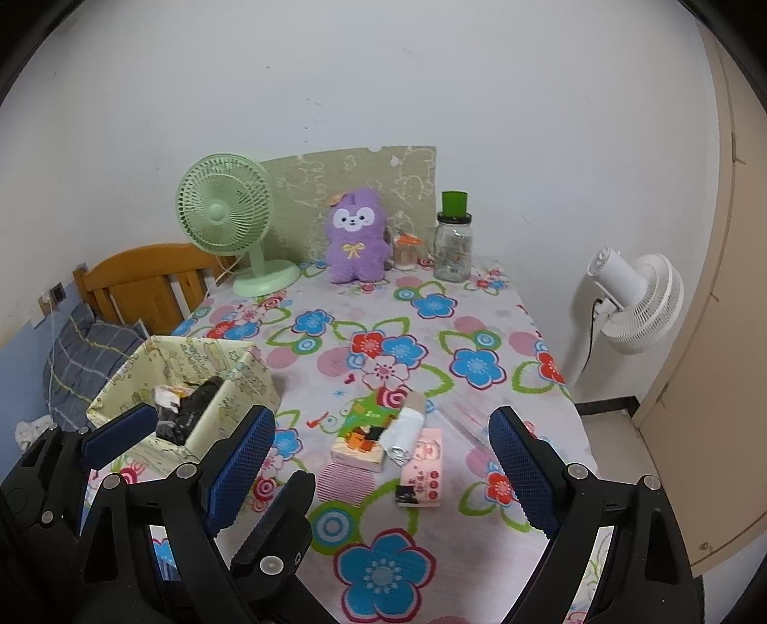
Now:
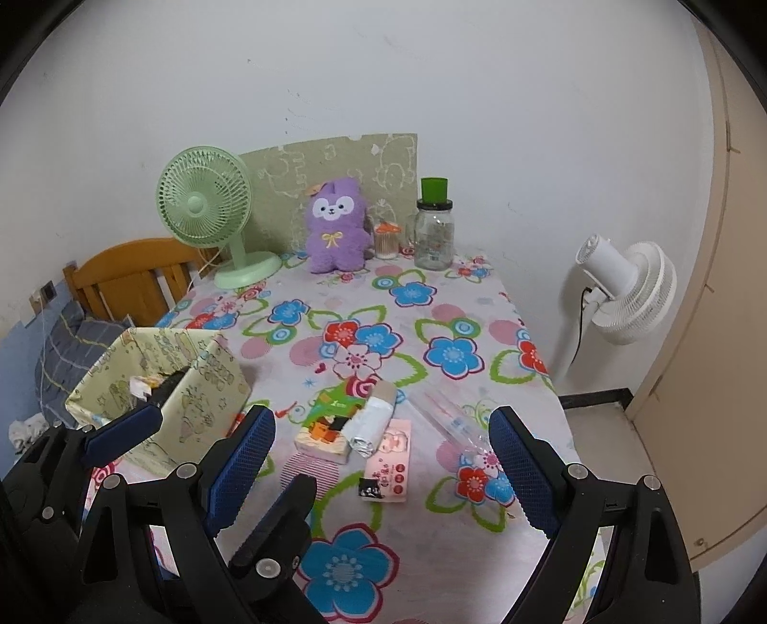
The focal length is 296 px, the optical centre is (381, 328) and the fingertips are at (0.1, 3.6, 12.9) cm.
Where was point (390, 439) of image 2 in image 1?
[424, 448]
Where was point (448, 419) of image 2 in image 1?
[478, 428]
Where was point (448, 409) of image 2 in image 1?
[477, 417]
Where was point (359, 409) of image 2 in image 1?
[393, 419]
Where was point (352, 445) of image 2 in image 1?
[389, 454]
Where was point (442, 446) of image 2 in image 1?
[471, 453]
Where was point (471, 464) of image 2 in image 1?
[499, 470]
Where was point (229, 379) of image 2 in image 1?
[262, 390]
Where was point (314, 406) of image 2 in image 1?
[348, 416]
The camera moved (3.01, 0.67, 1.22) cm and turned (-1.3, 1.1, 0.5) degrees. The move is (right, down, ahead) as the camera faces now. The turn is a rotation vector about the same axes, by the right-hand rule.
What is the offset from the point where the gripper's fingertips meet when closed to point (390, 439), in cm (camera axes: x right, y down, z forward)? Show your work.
In image 1: (424, 448)
Lens distortion: too large to triangulate
Estimated depth ~ 27.7 cm
Right of the camera ~ 1.0 cm
Down from the camera ~ 10.9 cm
Offset = (right, down, depth) - fingertips = (1.0, 10.9, 27.7) - (0.1, 3.6, 12.9) = (0.9, 7.3, 14.8) cm
Would closing now pinch that exact spot? no
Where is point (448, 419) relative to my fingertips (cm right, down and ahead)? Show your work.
In image 1: (478, 428)
Lens distortion: too large to triangulate
Estimated depth ~ 28.7 cm
Right of the camera ~ 6.9 cm
Down from the camera ~ 9.3 cm
Offset = (right, down, depth) - fingertips = (6.9, 9.3, 28.7) - (0.1, 3.6, 12.9) = (6.8, 5.7, 15.8) cm
Would closing now pinch that exact spot? no
